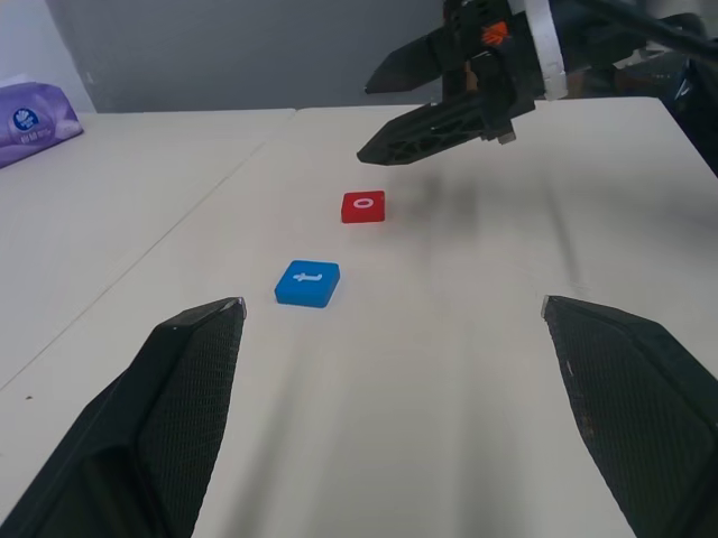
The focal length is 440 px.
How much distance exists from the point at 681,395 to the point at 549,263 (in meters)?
0.221

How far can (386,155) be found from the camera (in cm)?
26.3

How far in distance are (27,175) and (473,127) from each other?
0.550m

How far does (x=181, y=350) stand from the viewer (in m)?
0.072

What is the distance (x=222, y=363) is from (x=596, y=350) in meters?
0.072

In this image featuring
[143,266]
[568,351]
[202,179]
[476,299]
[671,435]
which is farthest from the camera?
[202,179]

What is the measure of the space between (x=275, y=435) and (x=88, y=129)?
650mm

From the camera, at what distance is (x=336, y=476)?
17.8 cm

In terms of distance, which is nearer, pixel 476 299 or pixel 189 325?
pixel 189 325

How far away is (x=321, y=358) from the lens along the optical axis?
0.760 feet

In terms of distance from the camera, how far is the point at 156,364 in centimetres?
6.8

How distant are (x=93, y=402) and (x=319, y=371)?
0.539 feet

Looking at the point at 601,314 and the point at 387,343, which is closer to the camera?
the point at 601,314

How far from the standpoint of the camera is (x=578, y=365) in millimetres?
89

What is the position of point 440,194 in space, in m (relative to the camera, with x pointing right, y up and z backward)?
(0.066, 0.063, -0.358)

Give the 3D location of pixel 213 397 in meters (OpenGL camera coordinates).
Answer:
(-0.027, -0.024, -0.083)

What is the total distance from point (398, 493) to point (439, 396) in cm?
4.9

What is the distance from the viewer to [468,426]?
19.0 centimetres

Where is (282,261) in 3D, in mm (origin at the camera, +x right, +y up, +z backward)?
(-53, 7, -308)

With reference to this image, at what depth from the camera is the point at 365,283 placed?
0.278 m

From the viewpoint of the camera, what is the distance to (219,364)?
0.087 metres

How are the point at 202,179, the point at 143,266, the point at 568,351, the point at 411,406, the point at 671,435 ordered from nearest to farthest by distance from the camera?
the point at 671,435 < the point at 568,351 < the point at 411,406 < the point at 143,266 < the point at 202,179

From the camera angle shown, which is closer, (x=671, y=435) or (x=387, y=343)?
(x=671, y=435)
